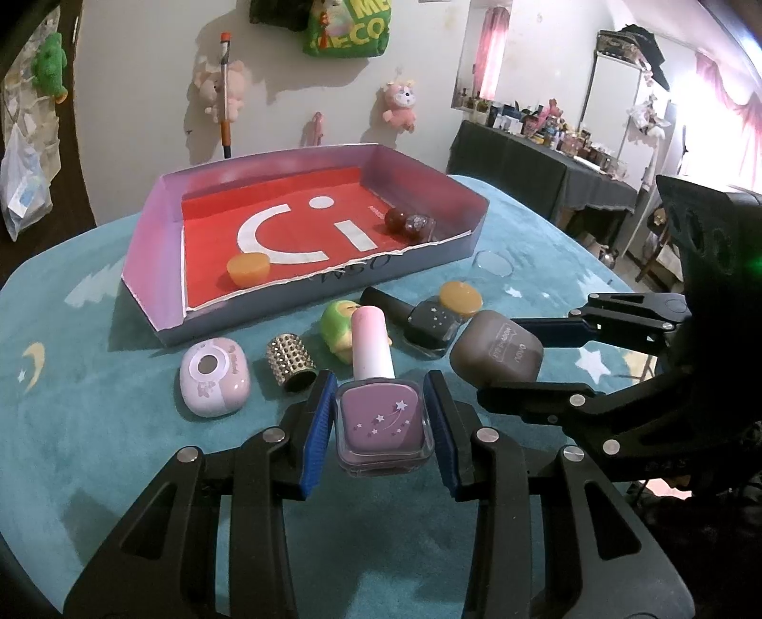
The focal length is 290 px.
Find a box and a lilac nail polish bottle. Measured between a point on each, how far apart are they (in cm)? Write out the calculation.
Box: at (406, 183), depth ≈ 36.8 cm
Lilac nail polish bottle: at (382, 420), depth ≈ 9.8 cm
Gap in the image plane ≈ 20.4 cm
Depth gap = 36.8 - 9.8 = 27.0 cm
Distance = √(gap in the image plane² + depth gap²) = √(20.4² + 27.0²) = 33.8 cm
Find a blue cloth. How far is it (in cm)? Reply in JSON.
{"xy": [382, 546], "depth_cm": 10.9}
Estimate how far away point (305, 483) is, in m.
0.066
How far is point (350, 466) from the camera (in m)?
0.088
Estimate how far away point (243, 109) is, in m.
0.873
